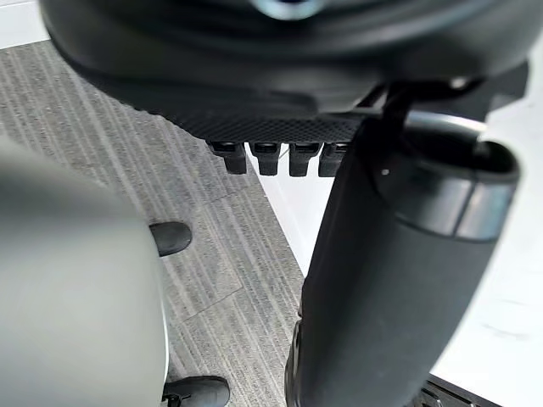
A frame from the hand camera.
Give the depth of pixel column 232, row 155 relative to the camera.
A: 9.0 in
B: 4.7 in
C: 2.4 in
B
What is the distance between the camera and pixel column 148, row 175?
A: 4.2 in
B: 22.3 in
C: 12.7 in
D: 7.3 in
B
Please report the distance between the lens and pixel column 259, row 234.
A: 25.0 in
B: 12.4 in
A
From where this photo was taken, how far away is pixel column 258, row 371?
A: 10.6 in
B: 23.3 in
B
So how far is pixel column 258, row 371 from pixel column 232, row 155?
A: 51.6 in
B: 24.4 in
B
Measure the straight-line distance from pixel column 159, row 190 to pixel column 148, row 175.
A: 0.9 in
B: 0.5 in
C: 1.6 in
C
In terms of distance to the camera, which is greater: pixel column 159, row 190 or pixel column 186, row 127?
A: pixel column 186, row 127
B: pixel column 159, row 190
B
